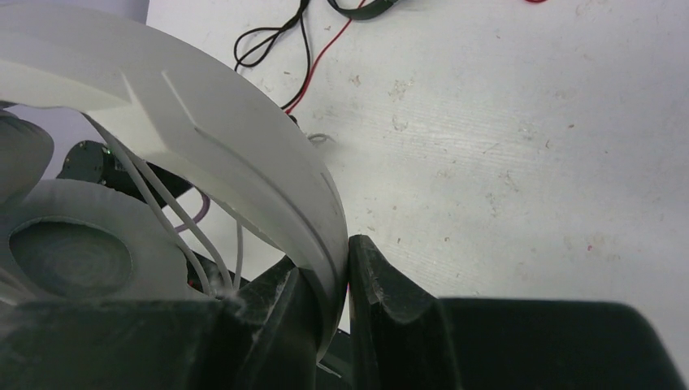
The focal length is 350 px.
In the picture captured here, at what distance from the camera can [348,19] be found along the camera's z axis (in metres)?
0.50

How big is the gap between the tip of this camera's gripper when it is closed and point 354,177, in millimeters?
354

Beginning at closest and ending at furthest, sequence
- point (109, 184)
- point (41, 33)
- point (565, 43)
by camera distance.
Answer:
point (41, 33) < point (109, 184) < point (565, 43)

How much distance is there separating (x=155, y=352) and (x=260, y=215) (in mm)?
52

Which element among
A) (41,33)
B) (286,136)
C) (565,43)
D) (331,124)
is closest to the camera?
(41,33)

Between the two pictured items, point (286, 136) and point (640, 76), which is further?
point (640, 76)

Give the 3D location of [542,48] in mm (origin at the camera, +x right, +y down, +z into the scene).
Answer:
(224, -163, 389)

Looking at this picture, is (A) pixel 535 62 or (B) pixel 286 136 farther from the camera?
(A) pixel 535 62

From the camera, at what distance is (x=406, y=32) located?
1.521 feet

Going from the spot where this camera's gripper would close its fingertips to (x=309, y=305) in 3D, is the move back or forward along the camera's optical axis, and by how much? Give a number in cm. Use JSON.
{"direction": "back", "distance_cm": 7.3}

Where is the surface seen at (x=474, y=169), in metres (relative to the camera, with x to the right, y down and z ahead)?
(0.160, -0.030, 0.425)

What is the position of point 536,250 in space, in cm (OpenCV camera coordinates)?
(21.9, 6.3, 39.3)

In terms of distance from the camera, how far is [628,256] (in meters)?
0.35

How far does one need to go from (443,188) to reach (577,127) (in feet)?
0.52

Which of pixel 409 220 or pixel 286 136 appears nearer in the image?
pixel 286 136

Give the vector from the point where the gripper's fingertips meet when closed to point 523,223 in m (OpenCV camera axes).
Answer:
(0.210, 0.015, 0.250)

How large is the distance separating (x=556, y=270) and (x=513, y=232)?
59mm

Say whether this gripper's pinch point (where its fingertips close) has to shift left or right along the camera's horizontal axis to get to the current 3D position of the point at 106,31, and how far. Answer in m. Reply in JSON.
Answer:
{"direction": "left", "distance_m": 0.048}

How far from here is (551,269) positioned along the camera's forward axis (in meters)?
0.39

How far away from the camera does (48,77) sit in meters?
0.07

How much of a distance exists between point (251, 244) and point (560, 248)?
17.49 inches

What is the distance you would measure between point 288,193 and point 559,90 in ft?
1.32

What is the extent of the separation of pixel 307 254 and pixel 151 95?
51 millimetres

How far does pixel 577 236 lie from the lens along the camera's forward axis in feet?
1.23

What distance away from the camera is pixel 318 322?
10.5 centimetres

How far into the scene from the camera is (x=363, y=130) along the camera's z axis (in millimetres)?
494

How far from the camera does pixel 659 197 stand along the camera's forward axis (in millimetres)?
343
